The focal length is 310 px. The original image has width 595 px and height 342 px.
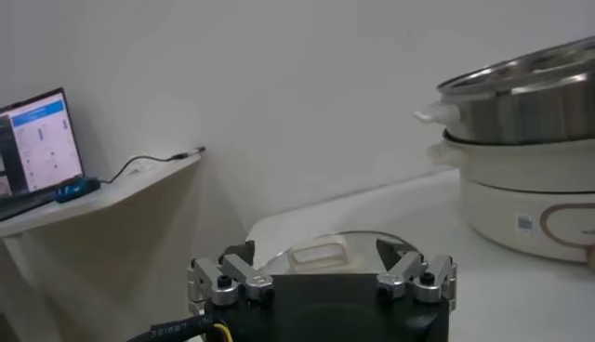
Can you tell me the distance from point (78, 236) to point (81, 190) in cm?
42.6

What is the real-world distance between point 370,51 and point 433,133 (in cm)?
24.0

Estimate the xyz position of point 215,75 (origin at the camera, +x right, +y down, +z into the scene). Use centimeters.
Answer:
(-20.4, -23.5, 72.9)

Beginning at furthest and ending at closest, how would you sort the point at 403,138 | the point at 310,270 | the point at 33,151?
the point at 33,151 → the point at 403,138 → the point at 310,270

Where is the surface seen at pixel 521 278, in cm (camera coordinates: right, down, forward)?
(25.2, 11.9, 34.5)

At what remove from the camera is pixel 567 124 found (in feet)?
0.943

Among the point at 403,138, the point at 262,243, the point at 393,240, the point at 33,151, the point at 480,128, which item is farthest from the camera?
the point at 33,151

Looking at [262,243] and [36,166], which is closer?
[262,243]

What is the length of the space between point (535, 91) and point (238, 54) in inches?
23.37

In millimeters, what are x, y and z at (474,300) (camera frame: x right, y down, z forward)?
(193, 140, 335)

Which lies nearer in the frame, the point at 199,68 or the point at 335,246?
the point at 335,246

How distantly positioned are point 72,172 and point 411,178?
0.847 meters

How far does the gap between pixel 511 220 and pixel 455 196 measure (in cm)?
22.7

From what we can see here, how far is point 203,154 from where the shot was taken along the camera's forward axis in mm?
783

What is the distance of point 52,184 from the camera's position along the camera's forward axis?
2.543ft

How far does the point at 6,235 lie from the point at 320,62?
0.672m

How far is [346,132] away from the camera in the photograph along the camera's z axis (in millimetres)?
733

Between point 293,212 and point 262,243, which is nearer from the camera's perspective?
point 262,243

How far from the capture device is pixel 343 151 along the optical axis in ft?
2.446

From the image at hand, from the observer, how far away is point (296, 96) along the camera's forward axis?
2.370 feet

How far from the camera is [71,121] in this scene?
757 millimetres

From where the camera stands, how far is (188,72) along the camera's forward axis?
733 mm

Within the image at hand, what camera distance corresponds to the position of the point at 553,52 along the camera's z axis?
18.87 inches
